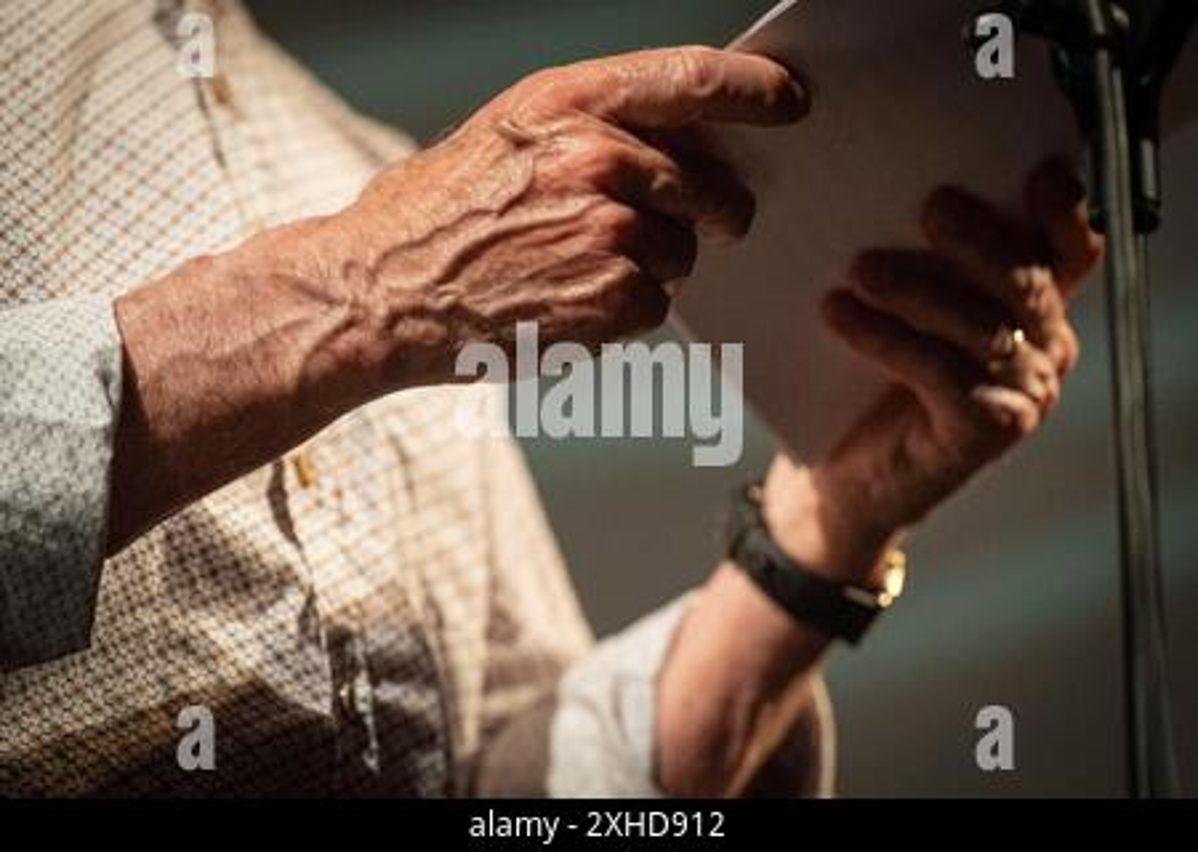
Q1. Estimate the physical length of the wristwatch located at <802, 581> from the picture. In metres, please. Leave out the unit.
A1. 0.068

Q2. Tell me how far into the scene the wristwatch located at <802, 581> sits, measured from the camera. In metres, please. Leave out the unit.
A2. 0.914

